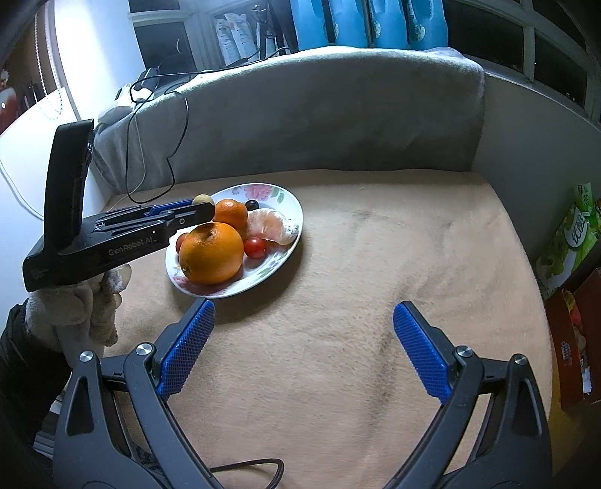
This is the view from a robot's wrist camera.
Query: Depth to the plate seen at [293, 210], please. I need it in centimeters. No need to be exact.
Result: 27
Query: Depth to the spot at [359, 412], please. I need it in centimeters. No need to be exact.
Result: 13
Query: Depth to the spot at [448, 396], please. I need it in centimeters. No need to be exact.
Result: 5
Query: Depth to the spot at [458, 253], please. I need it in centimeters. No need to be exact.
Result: 21
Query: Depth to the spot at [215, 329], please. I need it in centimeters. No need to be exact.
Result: 21
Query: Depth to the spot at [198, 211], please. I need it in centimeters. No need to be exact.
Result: 19
